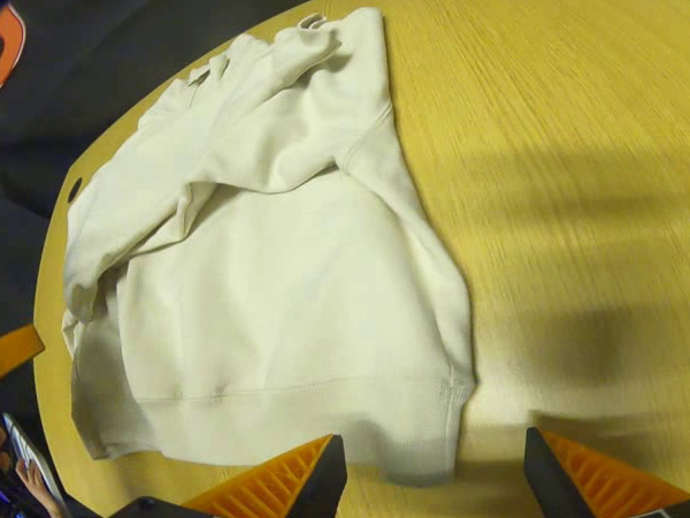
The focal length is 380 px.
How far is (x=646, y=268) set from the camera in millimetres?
134

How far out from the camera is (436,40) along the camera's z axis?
0.267 meters

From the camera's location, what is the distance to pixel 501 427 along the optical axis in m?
0.144

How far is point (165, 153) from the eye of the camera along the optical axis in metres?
0.376

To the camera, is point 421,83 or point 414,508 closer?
point 414,508

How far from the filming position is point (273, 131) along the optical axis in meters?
0.263

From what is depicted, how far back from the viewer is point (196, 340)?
0.236 metres

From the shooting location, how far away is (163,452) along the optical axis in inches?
8.94

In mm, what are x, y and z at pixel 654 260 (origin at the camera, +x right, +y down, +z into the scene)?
(149, -2, 133)

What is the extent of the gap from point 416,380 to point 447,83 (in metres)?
0.230

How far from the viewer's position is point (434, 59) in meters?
0.256

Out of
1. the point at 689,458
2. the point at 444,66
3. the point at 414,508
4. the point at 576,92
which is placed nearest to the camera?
the point at 689,458

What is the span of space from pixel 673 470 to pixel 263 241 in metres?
0.283

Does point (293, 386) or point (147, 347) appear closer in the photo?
point (293, 386)

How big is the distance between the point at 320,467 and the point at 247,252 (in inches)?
6.71

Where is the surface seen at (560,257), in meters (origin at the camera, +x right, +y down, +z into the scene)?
(0.105, -0.002, 0.159)

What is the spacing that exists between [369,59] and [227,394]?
0.302 metres

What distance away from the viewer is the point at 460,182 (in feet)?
0.661

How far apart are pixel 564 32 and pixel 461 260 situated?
0.808ft

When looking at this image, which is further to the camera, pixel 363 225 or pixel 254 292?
pixel 254 292

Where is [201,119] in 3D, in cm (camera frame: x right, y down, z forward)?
(-17.0, -17.6, 36.8)

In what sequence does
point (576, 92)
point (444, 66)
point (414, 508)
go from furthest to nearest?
point (444, 66) → point (576, 92) → point (414, 508)

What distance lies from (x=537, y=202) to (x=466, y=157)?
56 mm
